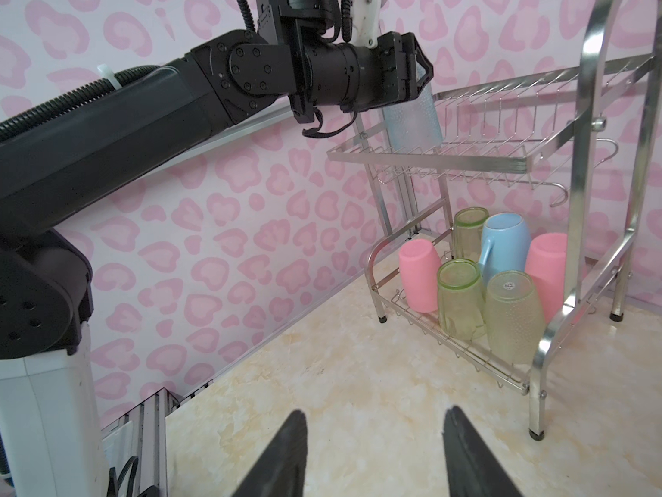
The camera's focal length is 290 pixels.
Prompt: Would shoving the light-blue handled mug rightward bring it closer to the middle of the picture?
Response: No

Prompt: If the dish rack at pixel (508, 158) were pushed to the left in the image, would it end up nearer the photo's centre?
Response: Yes

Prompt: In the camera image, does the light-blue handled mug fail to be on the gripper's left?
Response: Yes

